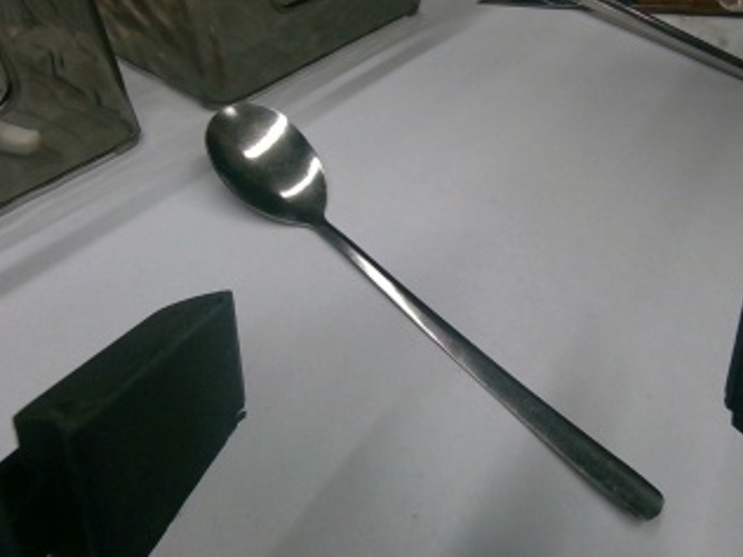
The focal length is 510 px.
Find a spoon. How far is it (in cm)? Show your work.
Pixel: (410, 299)
Edges: (219, 113), (606, 500)
Size in pixels = sqrt((606 - 219)^2 + (500 - 113)^2) = 547 px
Real size: about 17.5 cm
Distance = focal length * real size / size in pixels = 510 * 17.5 / 547 = 16.3 cm
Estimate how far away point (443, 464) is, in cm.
13.3
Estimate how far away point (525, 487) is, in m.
0.13
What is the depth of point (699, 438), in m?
0.15
